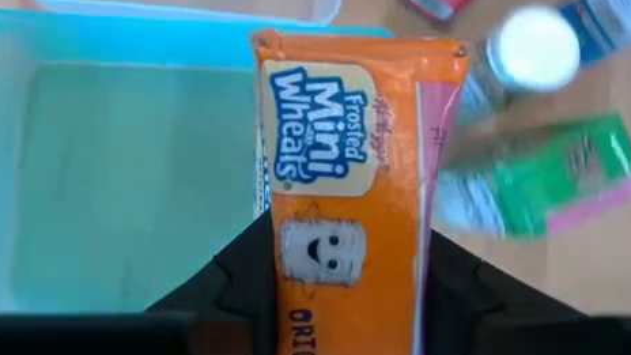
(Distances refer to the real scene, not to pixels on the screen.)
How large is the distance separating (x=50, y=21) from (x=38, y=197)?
115 millimetres

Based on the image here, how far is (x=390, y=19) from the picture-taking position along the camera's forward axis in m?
0.33

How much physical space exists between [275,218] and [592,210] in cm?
19.2

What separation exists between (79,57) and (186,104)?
0.08 m

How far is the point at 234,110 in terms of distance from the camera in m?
0.30

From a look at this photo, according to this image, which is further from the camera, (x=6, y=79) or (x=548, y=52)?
(x=6, y=79)

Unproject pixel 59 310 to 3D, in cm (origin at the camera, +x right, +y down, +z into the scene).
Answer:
(-16.2, 8.4, 27.5)

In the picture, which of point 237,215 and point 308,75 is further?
point 237,215

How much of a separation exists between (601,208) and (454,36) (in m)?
0.18

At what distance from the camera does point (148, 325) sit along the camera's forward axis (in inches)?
1.35

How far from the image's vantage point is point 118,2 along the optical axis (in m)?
0.30

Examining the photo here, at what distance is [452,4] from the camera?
29.7 cm

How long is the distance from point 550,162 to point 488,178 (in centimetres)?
3.5

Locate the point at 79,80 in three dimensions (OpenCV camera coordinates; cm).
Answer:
(-16.0, -6.5, 28.8)

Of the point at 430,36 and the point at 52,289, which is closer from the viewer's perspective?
the point at 52,289

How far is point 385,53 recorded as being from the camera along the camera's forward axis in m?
0.07

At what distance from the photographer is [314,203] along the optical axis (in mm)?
69

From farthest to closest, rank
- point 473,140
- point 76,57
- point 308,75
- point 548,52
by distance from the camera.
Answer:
point 473,140 > point 76,57 > point 548,52 > point 308,75

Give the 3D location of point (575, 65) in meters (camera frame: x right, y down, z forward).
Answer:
(0.133, -0.057, 0.228)

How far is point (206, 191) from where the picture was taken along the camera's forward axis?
11.76 inches

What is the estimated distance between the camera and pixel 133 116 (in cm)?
29.3

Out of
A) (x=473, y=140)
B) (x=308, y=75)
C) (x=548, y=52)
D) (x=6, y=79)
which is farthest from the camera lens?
(x=473, y=140)
